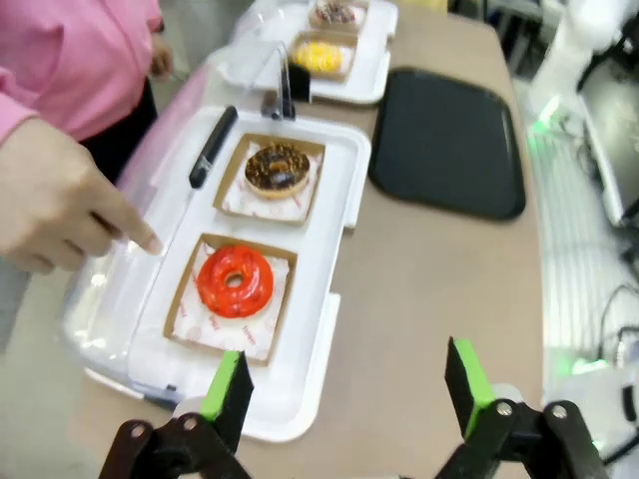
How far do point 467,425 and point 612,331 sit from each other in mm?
724

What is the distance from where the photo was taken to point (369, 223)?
501mm

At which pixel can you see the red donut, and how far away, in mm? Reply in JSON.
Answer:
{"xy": [235, 282], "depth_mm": 432}

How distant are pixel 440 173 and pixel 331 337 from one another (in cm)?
32.4

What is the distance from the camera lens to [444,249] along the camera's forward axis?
0.485 metres

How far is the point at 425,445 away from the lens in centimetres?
36.5

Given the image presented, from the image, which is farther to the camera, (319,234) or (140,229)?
(319,234)

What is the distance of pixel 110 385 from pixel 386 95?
0.651 meters

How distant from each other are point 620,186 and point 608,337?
374 mm

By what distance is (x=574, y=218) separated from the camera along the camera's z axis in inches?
26.75

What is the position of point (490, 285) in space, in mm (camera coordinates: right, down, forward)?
(237, 57, 461)

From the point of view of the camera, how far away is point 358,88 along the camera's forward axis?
63.3cm

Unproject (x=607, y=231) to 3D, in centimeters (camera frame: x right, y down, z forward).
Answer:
(68.9, -3.3, 67.2)

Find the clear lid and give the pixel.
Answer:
[110,298]

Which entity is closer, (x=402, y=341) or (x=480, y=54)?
(x=402, y=341)

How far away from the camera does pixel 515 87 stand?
88.9 centimetres

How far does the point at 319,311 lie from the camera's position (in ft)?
1.412

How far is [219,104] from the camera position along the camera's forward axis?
36.1 cm

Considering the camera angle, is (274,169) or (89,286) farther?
(274,169)
